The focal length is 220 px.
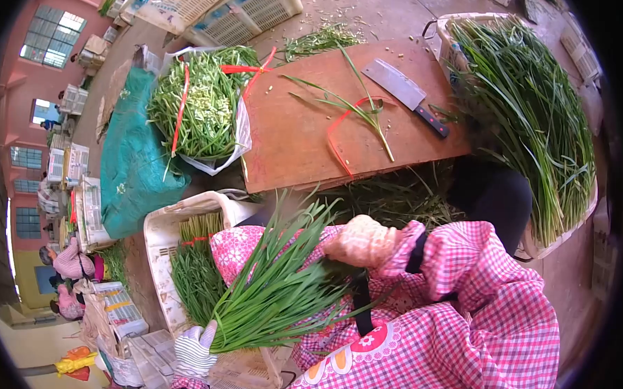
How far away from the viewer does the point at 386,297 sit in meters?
0.37

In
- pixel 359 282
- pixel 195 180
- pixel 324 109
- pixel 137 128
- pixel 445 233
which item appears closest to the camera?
pixel 445 233

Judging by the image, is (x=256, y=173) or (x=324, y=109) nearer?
(x=324, y=109)

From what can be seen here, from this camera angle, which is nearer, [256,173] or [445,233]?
[445,233]

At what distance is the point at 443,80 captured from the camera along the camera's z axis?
433mm

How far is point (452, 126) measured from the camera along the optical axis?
1.396ft

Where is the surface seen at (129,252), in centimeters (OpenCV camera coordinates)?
(-161.6, 53.2, 137.0)

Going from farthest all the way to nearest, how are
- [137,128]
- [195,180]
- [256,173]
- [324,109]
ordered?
[195,180]
[137,128]
[256,173]
[324,109]

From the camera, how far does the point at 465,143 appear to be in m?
0.42

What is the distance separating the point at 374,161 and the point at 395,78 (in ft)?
0.76

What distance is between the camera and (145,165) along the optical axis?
1.970 ft

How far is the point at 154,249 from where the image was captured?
665 millimetres

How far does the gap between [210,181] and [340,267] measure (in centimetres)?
78.6

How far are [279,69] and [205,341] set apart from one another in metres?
0.73

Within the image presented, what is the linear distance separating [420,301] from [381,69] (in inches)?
21.38

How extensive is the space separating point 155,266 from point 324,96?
83.9cm

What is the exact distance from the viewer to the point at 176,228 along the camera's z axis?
78.2cm

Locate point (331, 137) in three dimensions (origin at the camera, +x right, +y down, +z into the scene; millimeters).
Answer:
(51, -139, 513)

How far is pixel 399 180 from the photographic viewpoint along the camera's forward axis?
674 mm

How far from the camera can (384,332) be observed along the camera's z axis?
9.53 inches

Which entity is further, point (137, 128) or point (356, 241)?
point (137, 128)

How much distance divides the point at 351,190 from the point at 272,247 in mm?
383

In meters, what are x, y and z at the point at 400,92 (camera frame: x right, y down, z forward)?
(0.226, -0.250, 0.461)
